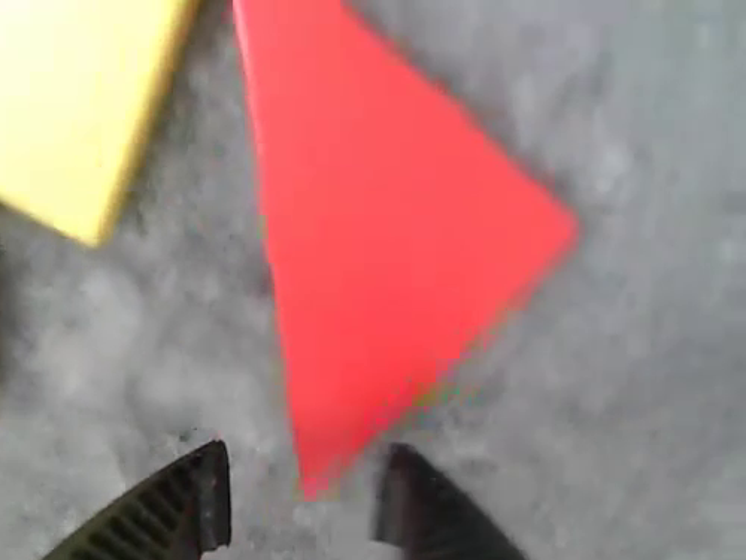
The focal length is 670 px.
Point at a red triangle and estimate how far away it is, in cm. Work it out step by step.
Position in the image: (409, 230)
Opposite edges: (266, 249), (559, 205)
Span in pixels = sqrt((559 - 266)**2 + (249 - 205)**2) = 296 px
Physical span ~ 5.0 cm
Distance = focal length * physical span / span in pixels = 670 * 5.0 / 296 = 11.3 cm
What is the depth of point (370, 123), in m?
0.109
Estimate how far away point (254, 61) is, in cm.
10.7
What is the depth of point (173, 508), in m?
0.108
